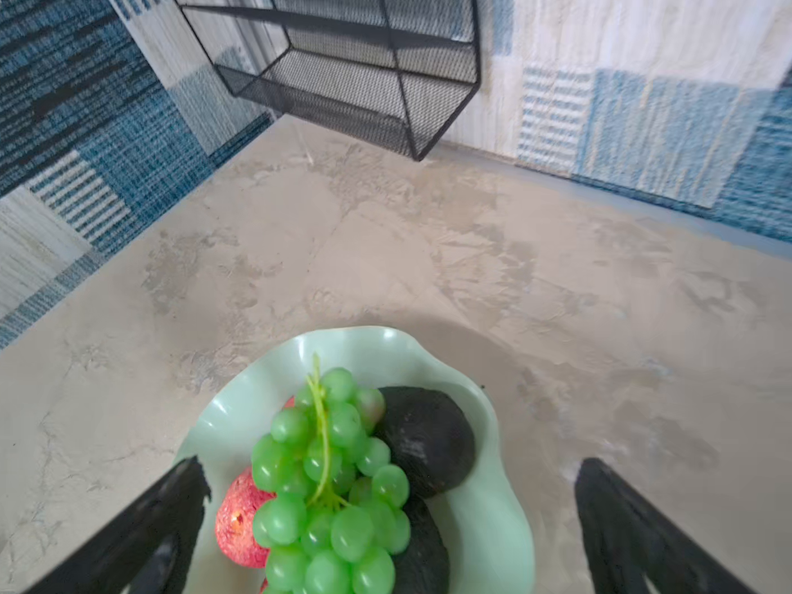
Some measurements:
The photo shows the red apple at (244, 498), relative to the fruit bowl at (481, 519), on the left.
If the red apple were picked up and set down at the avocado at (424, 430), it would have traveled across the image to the right.
